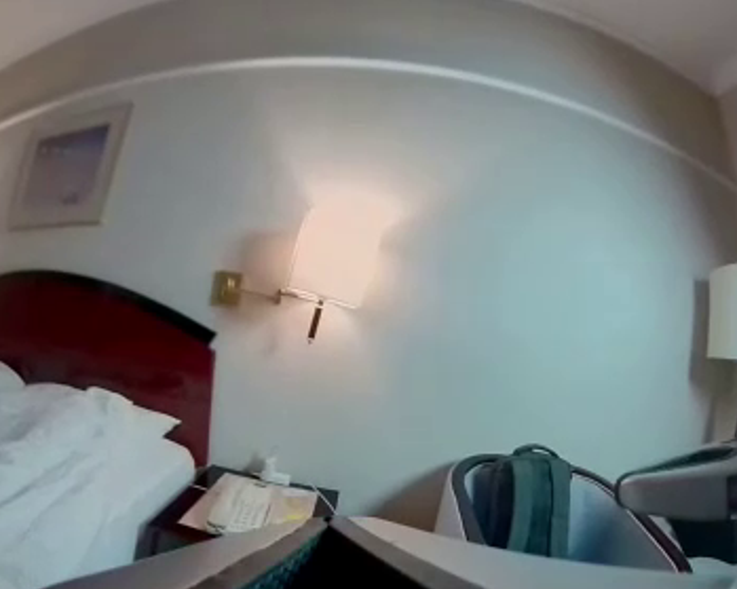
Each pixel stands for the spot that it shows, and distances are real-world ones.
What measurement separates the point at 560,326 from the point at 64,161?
2.364 meters

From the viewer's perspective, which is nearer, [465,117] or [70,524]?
[70,524]

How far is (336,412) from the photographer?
3.553 ft

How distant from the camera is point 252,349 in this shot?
109.9 centimetres

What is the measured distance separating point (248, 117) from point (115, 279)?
872mm

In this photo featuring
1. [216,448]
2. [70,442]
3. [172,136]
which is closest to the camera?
[70,442]

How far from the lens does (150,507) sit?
2.154 feet

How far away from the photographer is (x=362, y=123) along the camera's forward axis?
1214 millimetres

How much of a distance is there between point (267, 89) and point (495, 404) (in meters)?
1.536

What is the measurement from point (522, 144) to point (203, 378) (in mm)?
1550

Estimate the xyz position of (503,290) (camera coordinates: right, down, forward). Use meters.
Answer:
(0.495, -0.025, 1.160)

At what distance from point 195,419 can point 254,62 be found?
153.4 centimetres

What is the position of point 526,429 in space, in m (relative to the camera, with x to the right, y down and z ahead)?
(0.618, 0.490, 1.101)

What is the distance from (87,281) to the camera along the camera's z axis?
1.086 meters

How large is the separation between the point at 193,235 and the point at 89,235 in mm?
553

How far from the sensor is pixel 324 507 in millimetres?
890

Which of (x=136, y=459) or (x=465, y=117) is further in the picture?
(x=465, y=117)

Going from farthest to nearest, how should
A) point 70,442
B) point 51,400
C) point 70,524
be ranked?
point 51,400 → point 70,442 → point 70,524

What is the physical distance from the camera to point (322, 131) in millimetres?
1203

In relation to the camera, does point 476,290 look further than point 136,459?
Yes

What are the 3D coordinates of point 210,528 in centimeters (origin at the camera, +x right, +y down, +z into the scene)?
(-41.0, 61.1, 63.1)

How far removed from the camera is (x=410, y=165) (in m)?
1.200

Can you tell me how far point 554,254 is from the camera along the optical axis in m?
1.185
